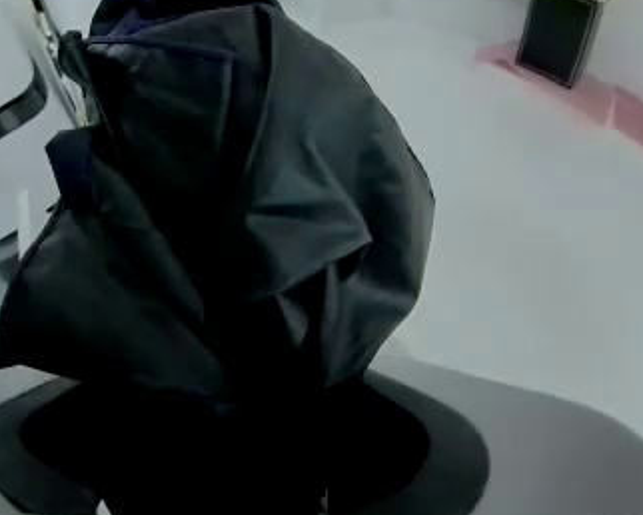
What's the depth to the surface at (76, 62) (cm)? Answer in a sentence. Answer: The picture puts the surface at (76, 62) at a depth of 5.2 cm.
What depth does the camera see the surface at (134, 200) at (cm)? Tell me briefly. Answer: The surface at (134, 200) is at a depth of 6.1 cm.
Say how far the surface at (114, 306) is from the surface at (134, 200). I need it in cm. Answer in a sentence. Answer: Measured point to point, the surface at (114, 306) and the surface at (134, 200) are 2.6 cm apart.
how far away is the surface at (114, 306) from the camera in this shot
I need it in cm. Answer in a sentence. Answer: From where the picture was taken, the surface at (114, 306) is about 6.1 cm away.
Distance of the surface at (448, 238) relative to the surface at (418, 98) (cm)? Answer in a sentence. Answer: The vector from the surface at (418, 98) to the surface at (448, 238) has a length of 19.7 cm.
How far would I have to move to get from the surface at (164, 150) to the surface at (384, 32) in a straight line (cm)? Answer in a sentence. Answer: The distance from the surface at (164, 150) to the surface at (384, 32) is 56.8 cm.
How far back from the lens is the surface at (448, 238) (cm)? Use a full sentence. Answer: The distance between the camera and the surface at (448, 238) comes out to 20.6 cm.
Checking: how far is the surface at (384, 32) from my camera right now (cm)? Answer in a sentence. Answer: Relative to the camera, the surface at (384, 32) sits at a depth of 46.1 cm.
